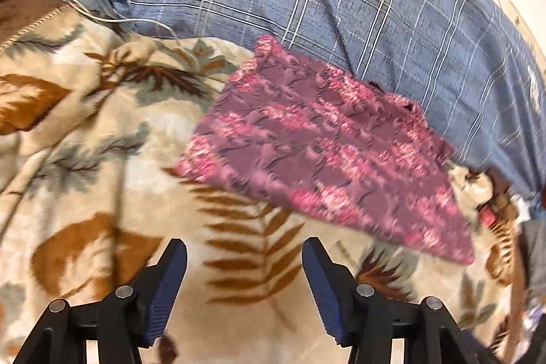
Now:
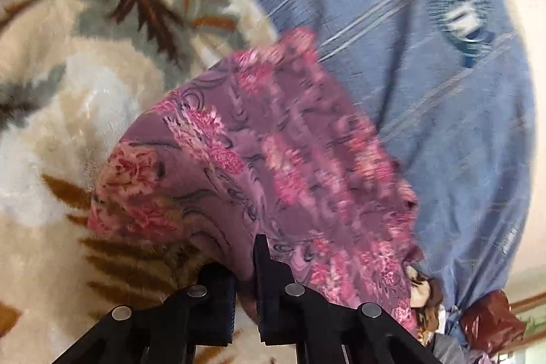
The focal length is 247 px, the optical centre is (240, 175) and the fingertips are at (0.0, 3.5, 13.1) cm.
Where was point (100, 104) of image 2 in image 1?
[176, 129]
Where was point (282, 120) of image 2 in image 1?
[276, 95]
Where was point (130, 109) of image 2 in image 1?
[191, 127]
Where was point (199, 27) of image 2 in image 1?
[205, 73]
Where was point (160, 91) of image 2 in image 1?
[201, 114]
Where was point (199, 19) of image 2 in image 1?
[202, 69]
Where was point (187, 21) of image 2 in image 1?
[196, 73]
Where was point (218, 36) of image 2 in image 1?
[218, 73]
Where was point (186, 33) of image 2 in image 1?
[200, 80]
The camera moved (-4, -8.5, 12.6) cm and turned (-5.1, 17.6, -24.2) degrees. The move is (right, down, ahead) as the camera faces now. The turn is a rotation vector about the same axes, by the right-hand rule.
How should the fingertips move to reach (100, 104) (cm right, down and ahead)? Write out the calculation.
In image 1: (176, 129)
Lens distortion: too large to triangulate
Depth ≈ 14.9 cm
Right of the camera ≈ -9.9 cm
Down from the camera ≈ -5.0 cm
Offset = (right, down, depth) − fingertips = (-9.9, -5.0, 14.9) − (0.0, 3.5, 13.1) = (-9.9, -8.5, 1.8) cm
Between the fingers? no
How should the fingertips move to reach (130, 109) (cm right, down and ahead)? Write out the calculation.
In image 1: (191, 127)
Lens distortion: too large to triangulate
Depth ≈ 16.4 cm
Right of the camera ≈ -8.1 cm
Down from the camera ≈ -4.9 cm
Offset = (right, down, depth) − fingertips = (-8.1, -4.9, 16.4) − (0.0, 3.5, 13.1) = (-8.1, -8.4, 3.3) cm
Between the fingers? no
